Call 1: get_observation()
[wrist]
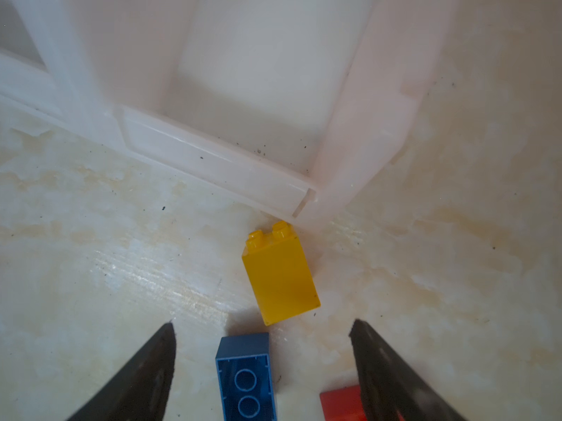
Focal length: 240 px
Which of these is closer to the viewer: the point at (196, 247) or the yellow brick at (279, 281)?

yellow brick at (279, 281)

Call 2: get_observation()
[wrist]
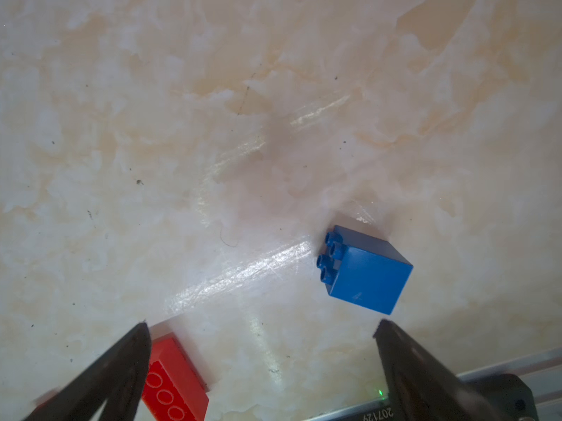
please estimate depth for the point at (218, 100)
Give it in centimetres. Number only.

14.2

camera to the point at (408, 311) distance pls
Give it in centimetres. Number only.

18.3

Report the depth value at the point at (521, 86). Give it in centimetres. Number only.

14.4

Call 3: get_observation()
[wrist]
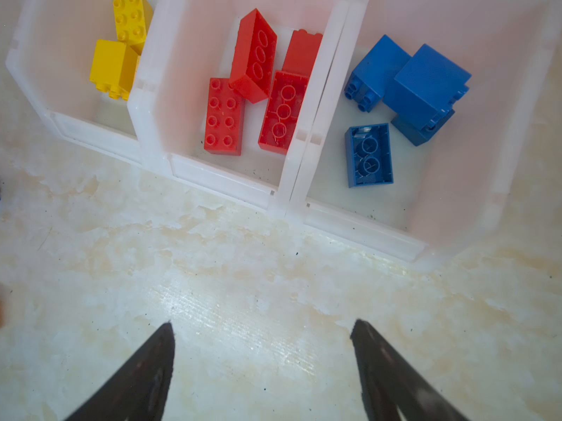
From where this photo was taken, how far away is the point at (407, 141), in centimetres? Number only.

22.7

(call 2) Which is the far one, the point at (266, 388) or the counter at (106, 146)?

point at (266, 388)

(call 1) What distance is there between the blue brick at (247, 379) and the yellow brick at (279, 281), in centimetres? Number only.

6.5

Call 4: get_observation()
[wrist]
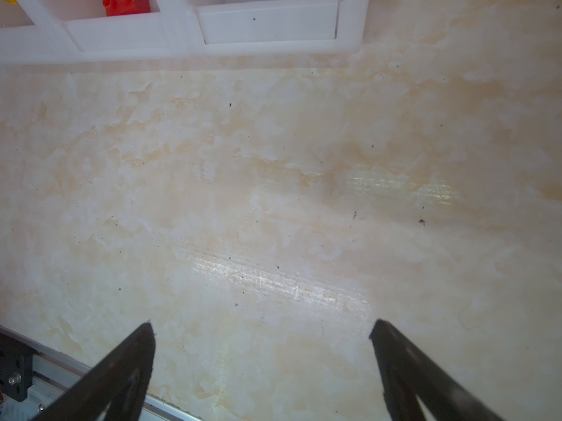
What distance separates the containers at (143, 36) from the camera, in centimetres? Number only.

16.6

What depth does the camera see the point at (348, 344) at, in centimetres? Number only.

20.2

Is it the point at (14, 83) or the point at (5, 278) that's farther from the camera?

point at (5, 278)

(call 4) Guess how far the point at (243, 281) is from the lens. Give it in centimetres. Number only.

21.5

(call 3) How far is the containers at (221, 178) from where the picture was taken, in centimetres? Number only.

19.3

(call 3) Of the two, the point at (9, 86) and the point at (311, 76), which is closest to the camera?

point at (311, 76)

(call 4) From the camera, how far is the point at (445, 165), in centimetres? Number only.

17.2

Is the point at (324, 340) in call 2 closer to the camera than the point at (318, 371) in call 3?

yes

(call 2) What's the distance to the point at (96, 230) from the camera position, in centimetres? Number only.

16.3

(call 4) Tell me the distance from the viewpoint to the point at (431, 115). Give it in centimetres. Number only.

17.0

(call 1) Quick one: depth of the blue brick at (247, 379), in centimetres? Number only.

14.5

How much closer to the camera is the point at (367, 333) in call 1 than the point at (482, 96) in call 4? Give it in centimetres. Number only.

7.5

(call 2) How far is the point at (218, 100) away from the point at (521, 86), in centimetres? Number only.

17.5

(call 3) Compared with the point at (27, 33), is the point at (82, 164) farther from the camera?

yes

